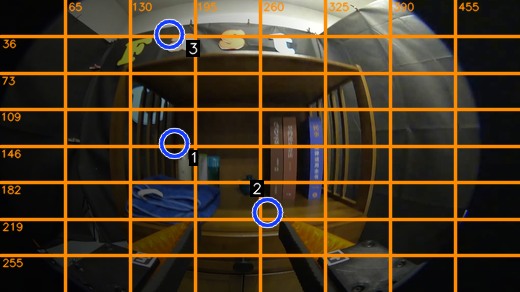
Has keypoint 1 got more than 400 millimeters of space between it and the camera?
yes
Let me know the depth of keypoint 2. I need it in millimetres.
360
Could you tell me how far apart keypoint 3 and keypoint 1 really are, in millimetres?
1100
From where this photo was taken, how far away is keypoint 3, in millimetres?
862
